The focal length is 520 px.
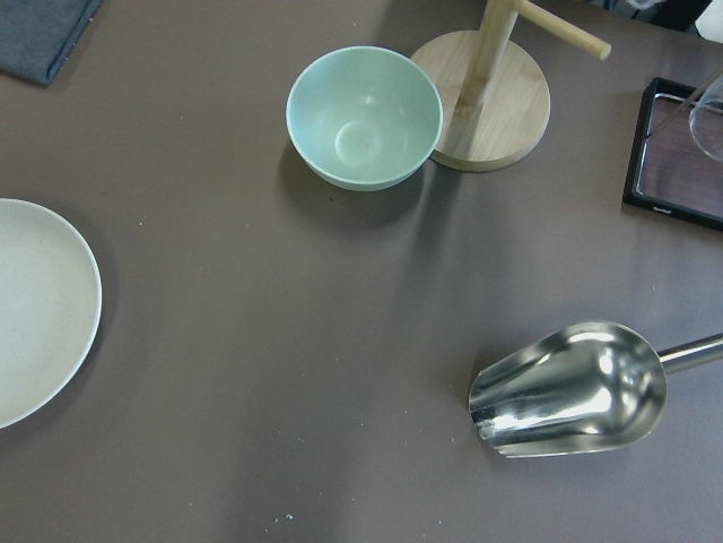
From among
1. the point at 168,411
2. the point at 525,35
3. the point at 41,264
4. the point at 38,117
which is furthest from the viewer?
the point at 525,35

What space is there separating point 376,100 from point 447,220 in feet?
0.429

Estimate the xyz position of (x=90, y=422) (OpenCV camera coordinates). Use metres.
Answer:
(-0.227, 0.128, 0.436)

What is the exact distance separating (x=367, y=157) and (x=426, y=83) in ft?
0.283

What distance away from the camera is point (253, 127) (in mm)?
519

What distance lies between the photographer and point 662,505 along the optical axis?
42.2 centimetres

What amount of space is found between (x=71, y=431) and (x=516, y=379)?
0.370 metres

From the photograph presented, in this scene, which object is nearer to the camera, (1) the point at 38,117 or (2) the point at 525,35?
(1) the point at 38,117

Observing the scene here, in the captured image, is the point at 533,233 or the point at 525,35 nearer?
the point at 533,233

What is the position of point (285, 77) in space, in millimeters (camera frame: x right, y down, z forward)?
(-80, -197, 536)

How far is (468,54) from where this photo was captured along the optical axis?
53.5 centimetres

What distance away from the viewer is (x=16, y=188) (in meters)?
0.499

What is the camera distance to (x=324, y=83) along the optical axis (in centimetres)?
46.9

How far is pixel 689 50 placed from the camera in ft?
1.801

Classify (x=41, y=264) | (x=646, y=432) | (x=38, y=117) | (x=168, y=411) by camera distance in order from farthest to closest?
1. (x=38, y=117)
2. (x=41, y=264)
3. (x=168, y=411)
4. (x=646, y=432)

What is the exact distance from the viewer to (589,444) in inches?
16.05

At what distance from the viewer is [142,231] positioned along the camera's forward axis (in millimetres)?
487

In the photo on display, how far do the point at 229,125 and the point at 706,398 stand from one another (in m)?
0.502

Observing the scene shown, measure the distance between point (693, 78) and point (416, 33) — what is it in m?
0.291

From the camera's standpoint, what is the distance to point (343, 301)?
0.469m

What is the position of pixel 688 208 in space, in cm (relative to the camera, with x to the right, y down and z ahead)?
(30.3, -5.7, 48.6)

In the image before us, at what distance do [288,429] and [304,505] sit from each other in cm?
6.0

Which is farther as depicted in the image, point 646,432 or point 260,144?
point 260,144
